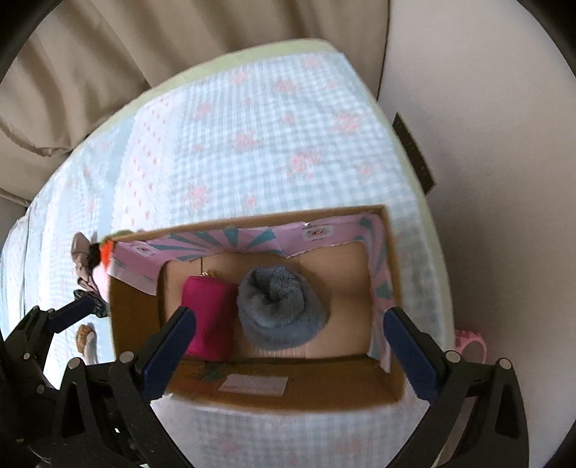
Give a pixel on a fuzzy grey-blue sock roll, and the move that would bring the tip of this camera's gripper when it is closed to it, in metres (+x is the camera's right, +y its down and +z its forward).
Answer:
(281, 310), offset (-0.007, 0.017, 0.054)

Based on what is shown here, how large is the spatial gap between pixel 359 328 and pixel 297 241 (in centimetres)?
11.7

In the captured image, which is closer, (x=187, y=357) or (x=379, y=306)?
(x=379, y=306)

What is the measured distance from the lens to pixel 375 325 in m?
0.204

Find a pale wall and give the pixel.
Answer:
[486, 144]

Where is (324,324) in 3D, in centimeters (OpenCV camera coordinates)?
(4.0, 8.6, 23.2)

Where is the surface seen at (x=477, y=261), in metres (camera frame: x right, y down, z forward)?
(0.361, 0.029, 0.309)

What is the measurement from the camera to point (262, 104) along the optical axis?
328 millimetres

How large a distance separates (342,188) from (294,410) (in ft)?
0.807

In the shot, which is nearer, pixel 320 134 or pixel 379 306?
pixel 379 306

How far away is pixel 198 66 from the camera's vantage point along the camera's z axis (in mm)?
421

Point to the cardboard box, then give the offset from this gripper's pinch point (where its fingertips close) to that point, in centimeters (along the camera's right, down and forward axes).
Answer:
(288, 394), offset (-0.1, 9.3, 3.3)

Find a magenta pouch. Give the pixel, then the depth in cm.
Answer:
[211,317], 22.2 cm

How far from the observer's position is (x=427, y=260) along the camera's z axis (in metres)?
0.218

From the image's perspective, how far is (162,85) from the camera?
436mm

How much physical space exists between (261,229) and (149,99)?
579 millimetres

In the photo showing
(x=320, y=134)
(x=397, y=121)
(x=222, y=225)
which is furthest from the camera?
(x=397, y=121)

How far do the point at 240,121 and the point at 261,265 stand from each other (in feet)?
0.813

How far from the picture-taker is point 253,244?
225mm

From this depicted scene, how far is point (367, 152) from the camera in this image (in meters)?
0.272

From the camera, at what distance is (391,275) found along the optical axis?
15.3cm
